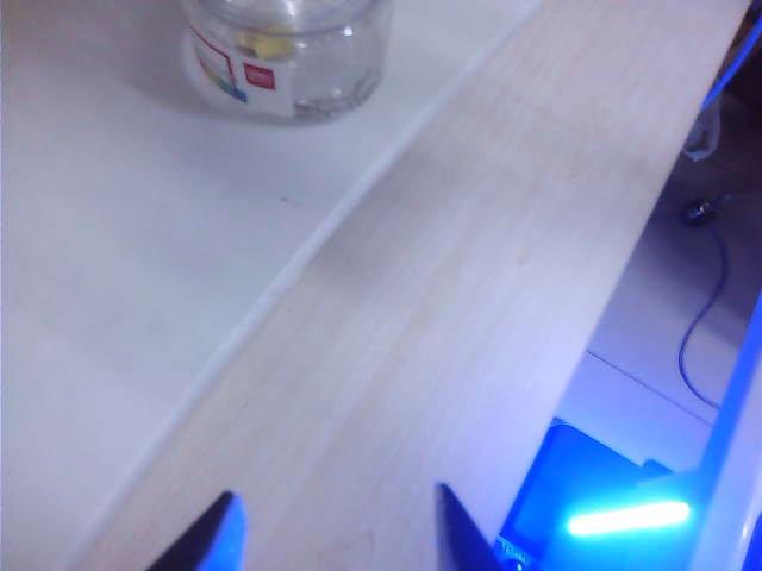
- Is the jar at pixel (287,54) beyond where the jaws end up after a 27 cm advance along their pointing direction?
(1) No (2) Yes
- (1)
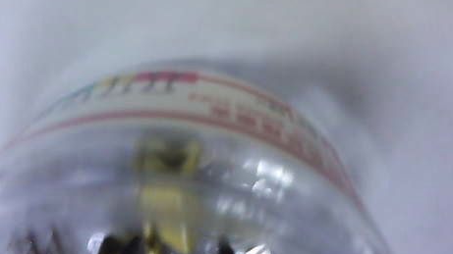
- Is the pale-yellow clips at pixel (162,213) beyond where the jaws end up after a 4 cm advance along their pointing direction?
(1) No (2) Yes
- (1)
